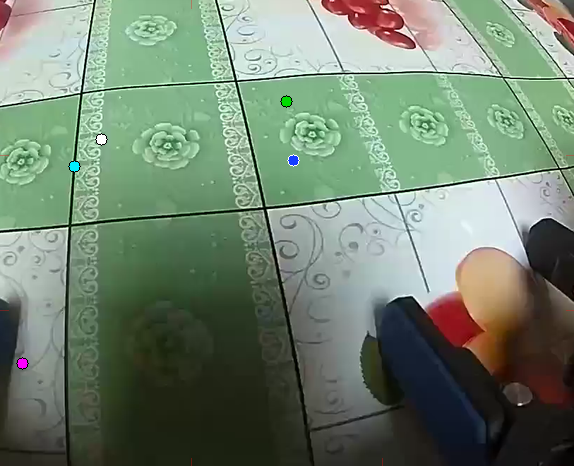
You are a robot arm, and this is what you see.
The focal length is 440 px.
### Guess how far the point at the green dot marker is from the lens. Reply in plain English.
Maybe 16.2 centimetres.

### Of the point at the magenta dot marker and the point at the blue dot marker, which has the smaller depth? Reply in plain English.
That's the point at the magenta dot marker.

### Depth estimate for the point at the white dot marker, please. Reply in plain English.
That's 13.9 centimetres.

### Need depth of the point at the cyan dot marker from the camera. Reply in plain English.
Looks like 13.2 centimetres.

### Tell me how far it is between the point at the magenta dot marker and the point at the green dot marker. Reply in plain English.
Close to 12.9 centimetres.

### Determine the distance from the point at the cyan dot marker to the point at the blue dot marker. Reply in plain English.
It's about 7.5 centimetres.

